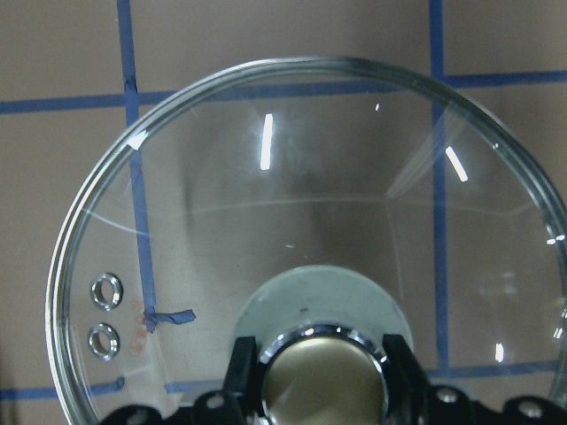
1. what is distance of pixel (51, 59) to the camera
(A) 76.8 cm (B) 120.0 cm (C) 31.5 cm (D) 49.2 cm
C
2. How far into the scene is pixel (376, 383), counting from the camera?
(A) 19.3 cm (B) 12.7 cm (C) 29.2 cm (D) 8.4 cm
B
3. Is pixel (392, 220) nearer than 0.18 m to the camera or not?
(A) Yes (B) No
B
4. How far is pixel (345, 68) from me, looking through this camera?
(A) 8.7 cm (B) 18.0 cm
B
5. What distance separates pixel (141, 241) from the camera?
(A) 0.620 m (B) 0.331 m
B
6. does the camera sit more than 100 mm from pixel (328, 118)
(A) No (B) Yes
B
